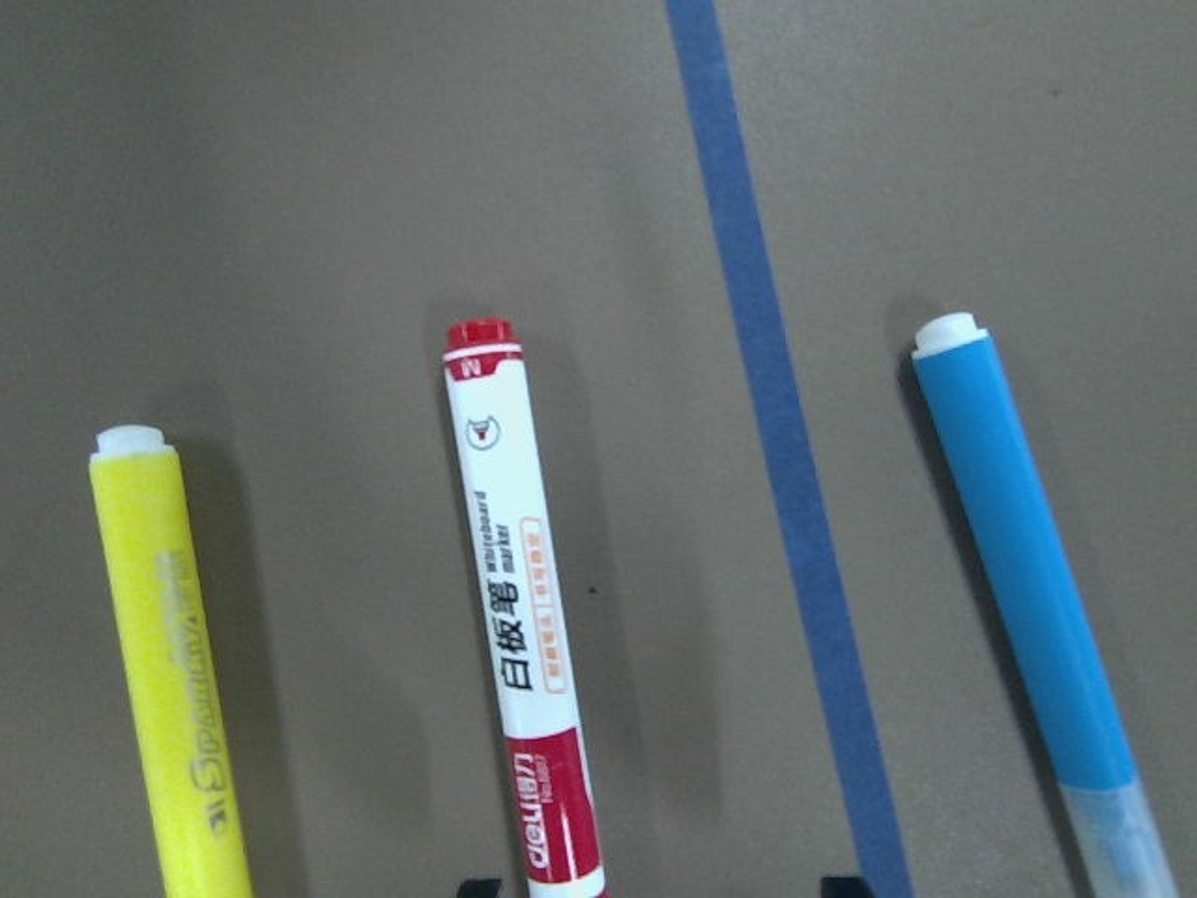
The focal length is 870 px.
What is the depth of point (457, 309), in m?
0.180
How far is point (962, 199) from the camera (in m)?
0.184
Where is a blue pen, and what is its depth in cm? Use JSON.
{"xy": [1035, 597], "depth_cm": 17.0}
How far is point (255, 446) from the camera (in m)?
0.178
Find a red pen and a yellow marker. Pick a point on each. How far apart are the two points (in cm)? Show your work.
Red pen: pixel (520, 627), depth ≈ 16.4 cm
Yellow marker: pixel (165, 655), depth ≈ 16.3 cm
Offset in the image plane ≈ 6.7 cm
Depth offset = 16.4 - 16.3 = 0.1 cm
Total distance = √(offset in the image plane² + depth offset²) = √(6.7² + 0.1²) = 6.7 cm
